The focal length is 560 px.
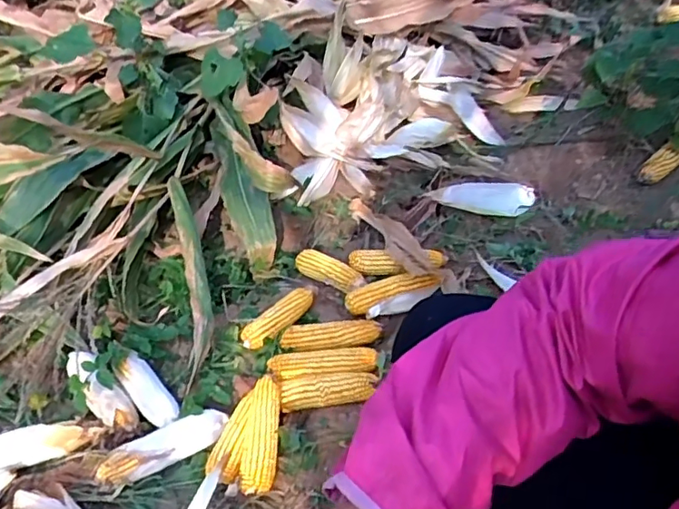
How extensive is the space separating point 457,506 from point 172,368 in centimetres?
74.9

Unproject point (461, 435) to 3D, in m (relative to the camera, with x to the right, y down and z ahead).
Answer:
(0.076, 0.112, 0.346)

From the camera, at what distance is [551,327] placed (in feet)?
1.153

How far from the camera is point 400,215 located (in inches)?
49.40

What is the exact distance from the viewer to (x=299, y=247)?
1.257 meters

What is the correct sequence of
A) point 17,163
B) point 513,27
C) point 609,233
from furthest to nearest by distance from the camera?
point 513,27 > point 609,233 > point 17,163

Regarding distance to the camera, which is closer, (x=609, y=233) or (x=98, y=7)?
(x=609, y=233)

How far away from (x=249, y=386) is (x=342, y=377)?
0.159 meters

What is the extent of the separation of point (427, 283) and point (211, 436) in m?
0.450

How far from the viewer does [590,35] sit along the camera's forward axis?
1611 millimetres

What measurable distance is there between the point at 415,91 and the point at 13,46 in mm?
1062

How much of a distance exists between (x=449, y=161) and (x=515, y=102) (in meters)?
0.314

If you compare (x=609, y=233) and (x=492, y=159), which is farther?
(x=492, y=159)

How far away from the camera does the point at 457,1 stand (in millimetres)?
1530

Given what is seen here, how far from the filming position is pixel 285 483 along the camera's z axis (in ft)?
2.611

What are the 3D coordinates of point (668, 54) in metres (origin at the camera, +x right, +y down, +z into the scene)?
(0.707, -0.428, 1.228)

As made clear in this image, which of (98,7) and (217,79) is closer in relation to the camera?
(217,79)

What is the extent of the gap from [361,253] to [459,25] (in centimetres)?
79.8

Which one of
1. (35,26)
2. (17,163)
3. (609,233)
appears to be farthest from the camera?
(35,26)

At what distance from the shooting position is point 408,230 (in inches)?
44.88

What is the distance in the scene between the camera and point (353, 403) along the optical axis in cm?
87.7

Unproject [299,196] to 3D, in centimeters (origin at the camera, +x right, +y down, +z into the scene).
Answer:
(-9.3, -13.3, 129.1)

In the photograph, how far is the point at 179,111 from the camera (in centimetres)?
143.2
